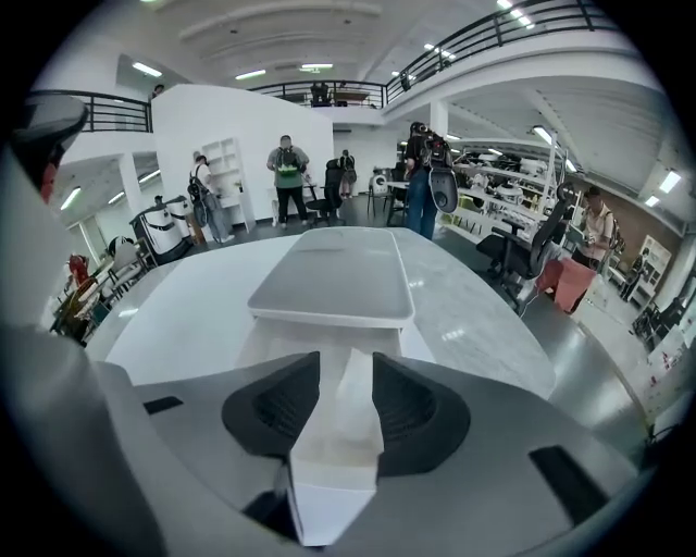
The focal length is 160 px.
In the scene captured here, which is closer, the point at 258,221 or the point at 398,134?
the point at 258,221

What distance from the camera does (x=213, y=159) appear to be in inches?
87.12

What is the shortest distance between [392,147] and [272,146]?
167.24 inches

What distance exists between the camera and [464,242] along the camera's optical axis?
233.4cm

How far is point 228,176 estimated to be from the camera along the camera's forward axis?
252.6 cm

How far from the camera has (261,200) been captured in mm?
3003

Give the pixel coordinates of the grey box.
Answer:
[333, 285]

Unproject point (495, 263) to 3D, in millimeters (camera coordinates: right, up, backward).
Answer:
(1406, 112, -1271)

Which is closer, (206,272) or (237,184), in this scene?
(206,272)

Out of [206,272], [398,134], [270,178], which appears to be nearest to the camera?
[206,272]

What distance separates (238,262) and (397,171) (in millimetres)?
3526

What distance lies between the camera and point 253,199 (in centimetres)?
293.8

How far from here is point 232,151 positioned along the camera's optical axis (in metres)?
2.27

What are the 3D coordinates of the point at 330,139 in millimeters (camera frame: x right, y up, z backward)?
(-367, 2689, -2711)

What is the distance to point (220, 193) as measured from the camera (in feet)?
8.61

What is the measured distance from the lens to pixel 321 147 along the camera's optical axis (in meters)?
2.76

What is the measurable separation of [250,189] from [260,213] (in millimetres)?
535

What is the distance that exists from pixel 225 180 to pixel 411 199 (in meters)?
3.42
